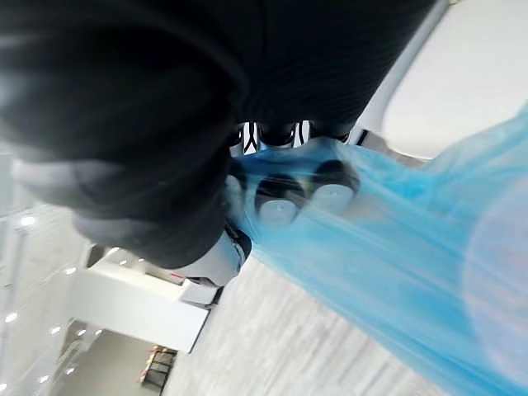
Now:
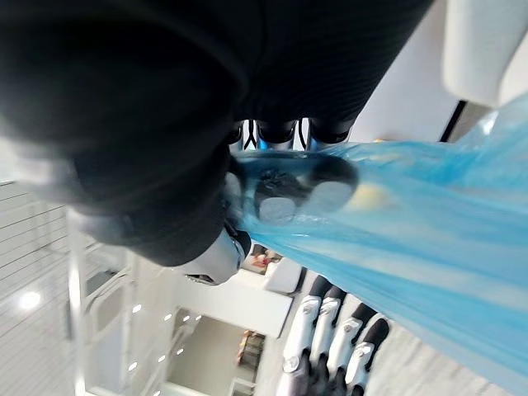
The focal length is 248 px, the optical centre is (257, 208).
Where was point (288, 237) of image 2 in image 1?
moved
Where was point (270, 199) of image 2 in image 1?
moved
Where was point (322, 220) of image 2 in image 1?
moved
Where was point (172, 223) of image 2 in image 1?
on the gripper
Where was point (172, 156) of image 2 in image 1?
on the gripper
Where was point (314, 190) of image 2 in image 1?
moved
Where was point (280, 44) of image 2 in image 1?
on the gripper
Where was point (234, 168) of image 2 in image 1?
on the gripper
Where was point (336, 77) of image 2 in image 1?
on the gripper
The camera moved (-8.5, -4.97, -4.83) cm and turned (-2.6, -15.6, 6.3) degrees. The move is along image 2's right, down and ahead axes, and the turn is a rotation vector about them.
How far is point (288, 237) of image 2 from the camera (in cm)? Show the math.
In image 1: it moved, so can't triangulate
Estimated depth: about 9.2 cm
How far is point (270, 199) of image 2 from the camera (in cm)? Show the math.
In image 1: it moved, so can't triangulate
Estimated depth: about 8.2 cm
